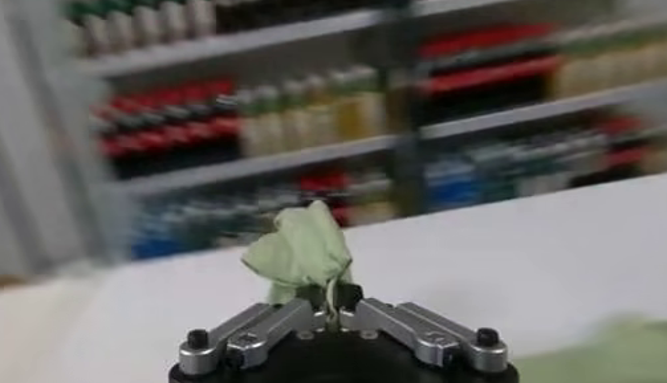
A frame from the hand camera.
camera to the surface at (122, 134) distance pls
[meters]
1.26 metres.
How far away from the viewer does the surface at (305, 17) sit in meters?
1.25 metres.
Is it the case that the surface at (17, 241) is closer to the camera than the surface at (328, 137)? Yes or no?
No.
What depth does the camera see the surface at (397, 76) at in meters?
1.23 metres.
Please tell me the depth of the surface at (100, 157) as seen from the camera. [meters]
1.28 metres.
Determine whether the surface at (161, 345) is located at a distance greater than 0.3 metres from the camera. Yes or no?
Yes.
How distant is the surface at (122, 134) from the surface at (305, 17) in meters?
0.64 metres.
Tell me the distance between the surface at (100, 157) and the surface at (161, 345). [meters]
1.01 metres.
